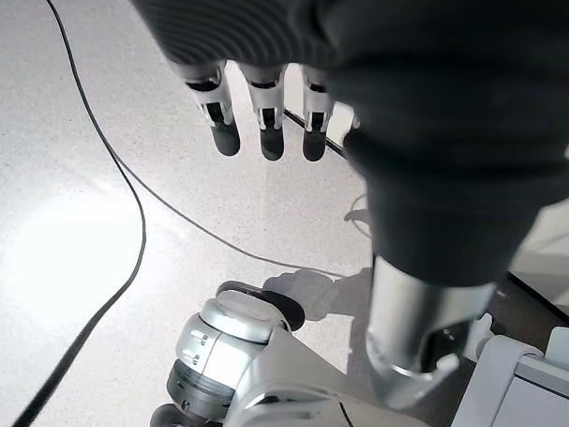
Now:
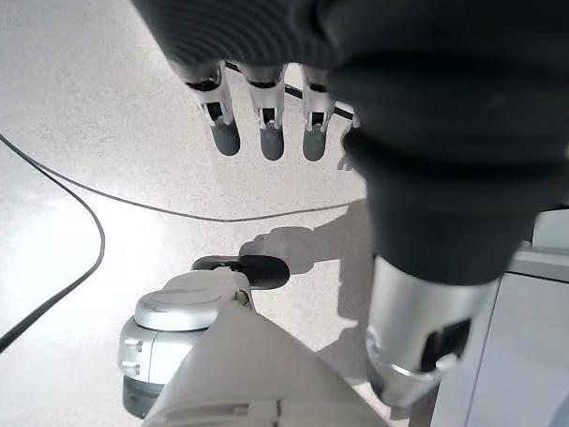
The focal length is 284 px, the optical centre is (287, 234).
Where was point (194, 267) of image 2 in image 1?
[216, 287]
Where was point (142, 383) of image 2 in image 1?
[196, 373]
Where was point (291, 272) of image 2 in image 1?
[306, 318]
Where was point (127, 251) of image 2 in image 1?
[163, 255]
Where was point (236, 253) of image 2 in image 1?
[257, 285]
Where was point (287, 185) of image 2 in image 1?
[320, 235]
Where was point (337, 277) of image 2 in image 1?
[348, 336]
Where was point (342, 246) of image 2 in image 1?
[354, 304]
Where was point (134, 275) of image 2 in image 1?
[161, 279]
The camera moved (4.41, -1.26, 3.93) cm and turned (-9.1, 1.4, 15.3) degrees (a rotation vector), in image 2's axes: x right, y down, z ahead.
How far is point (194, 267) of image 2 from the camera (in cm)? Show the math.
In image 1: (216, 287)
Lens distortion: small
Corrected for the turn = (216, 287) rotated by (9.1, -1.4, -15.3) degrees = (221, 259)
Parallax in x = 221 − 194 = 27 px
Pixels from centre = 221 − 287 = -66 px
Depth = (focal length × move right − pixels from centre × move ahead) ÷ parallax = (284 × 4.41 − (-66) × 3.93) ÷ 27 = (1252.44 − (-259.38)) ÷ 27 = 1511.82 ÷ 27 = 56.0 cm
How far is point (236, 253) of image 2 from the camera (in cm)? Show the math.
In image 1: (257, 285)
Lens distortion: small
Corrected for the turn = (257, 285) rotated by (9.1, -1.4, -15.3) degrees = (259, 247)
Parallax in x = 259 − 236 = 23 px
Pixels from centre = 259 − 287 = -28 px
Depth = (focal length × move right − pixels from centre × move ahead) ÷ parallax = (284 × 4.41 − (-28) × 3.93) ÷ 23 = (1252.44 − (-110.04)) ÷ 23 = 1362.48 ÷ 23 = 59.2 cm
